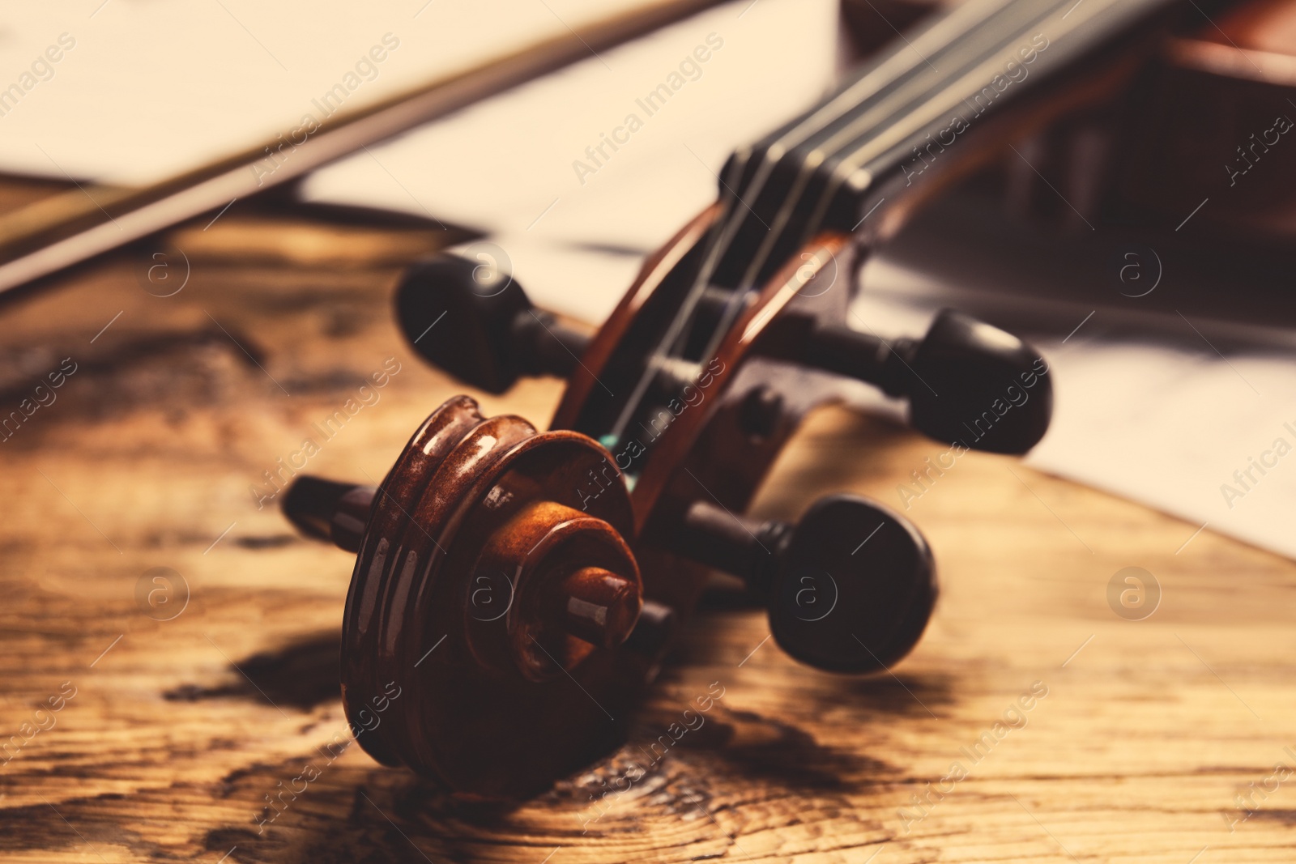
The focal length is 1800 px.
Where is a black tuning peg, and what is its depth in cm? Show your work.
Position in the image: (824, 578)
Edges: (679, 526), (928, 615)
Apparent size = √((928 − 679)² + (615 − 526)²) = 264 px
True size ≈ 3.2 cm
Distance = focal length × true size ÷ apparent size = 1800 × 3.2 ÷ 264 = 21.8 cm
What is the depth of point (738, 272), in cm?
26.5
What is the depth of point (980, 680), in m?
0.245
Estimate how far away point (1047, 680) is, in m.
0.245
